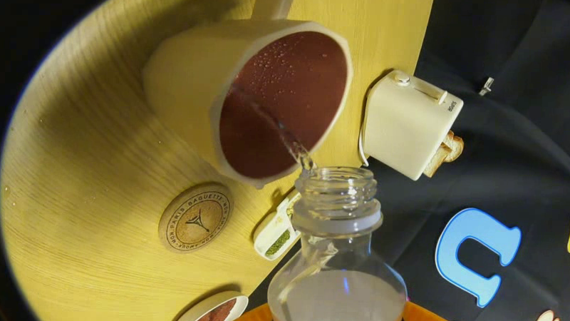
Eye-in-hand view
does the surface at (305, 238) exceed 0.043 m in distance from the camera
Answer: yes
Which is at less depth: the surface at (293, 265) or the surface at (208, 279)? Answer in a sentence.
Answer: Between the surface at (293, 265) and the surface at (208, 279), the one closer to the camera is the surface at (293, 265).
camera to the surface at (275, 203) distance pls
(in m) Answer in a sentence.
Answer: In this image, the depth of the surface at (275, 203) is roughly 0.360 m.
